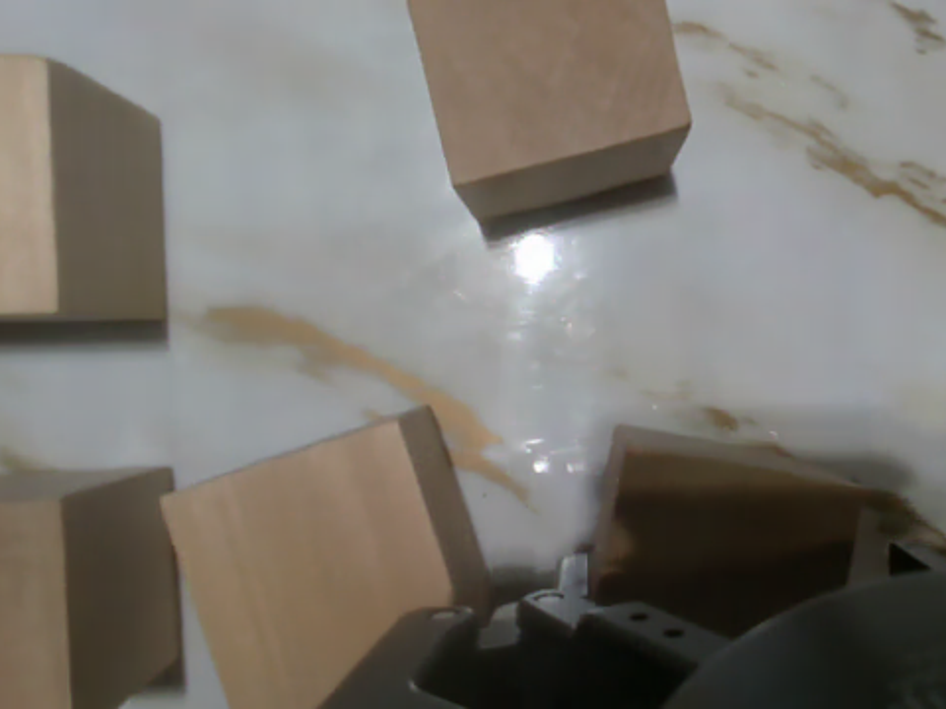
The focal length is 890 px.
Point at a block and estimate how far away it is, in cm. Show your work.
Location: (52, 184)
Edge pixels: (53, 62), (53, 318)
Apparent size = 318 − 62 = 256 px
Real size ≈ 6.0 cm
Depth = focal length × real size / apparent size = 890 × 6.0 / 256 = 20.9 cm
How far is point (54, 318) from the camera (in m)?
0.22
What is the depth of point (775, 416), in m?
0.27
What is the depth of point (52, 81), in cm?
20.9
